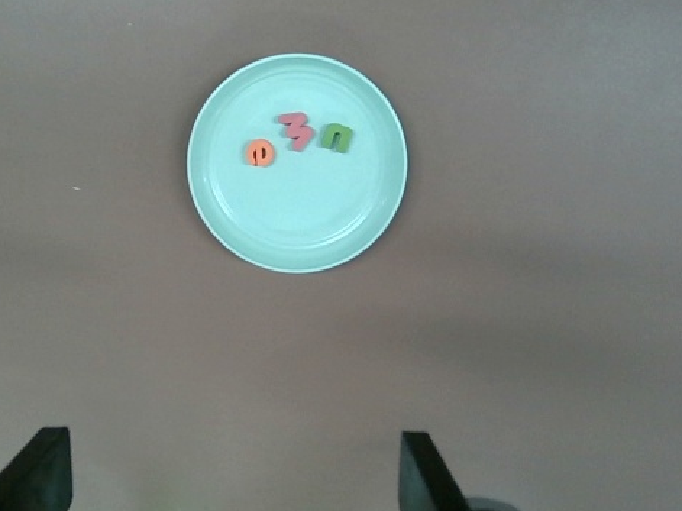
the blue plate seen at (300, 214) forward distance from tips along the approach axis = 380 mm.
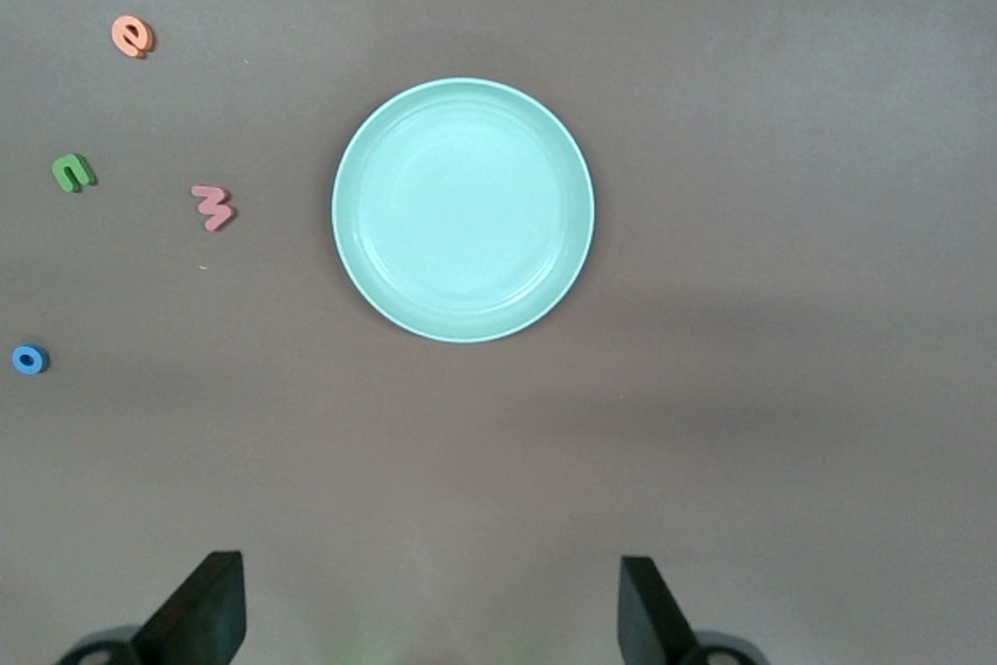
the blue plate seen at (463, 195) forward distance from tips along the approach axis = 351 mm.
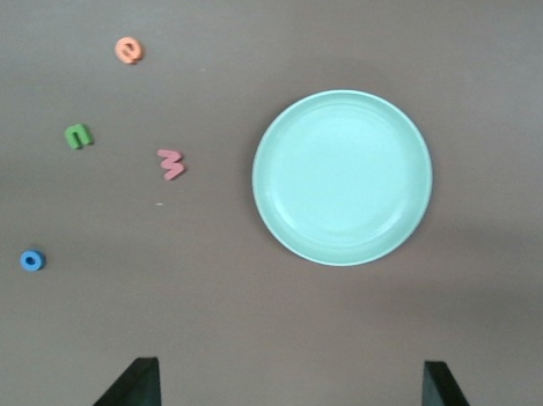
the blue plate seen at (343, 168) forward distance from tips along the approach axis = 361 mm.
